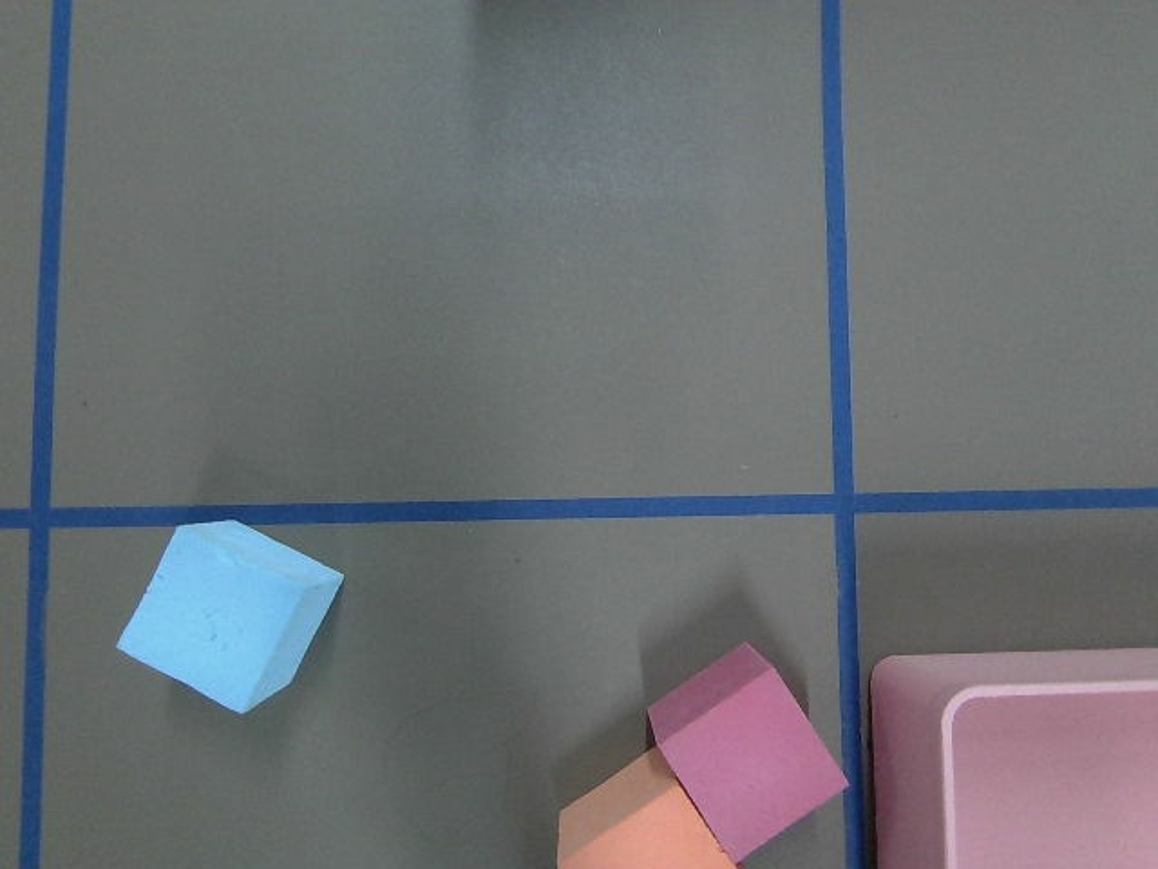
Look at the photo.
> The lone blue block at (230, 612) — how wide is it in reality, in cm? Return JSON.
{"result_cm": 7.8}
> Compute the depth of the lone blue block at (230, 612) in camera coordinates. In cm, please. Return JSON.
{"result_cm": 35.6}
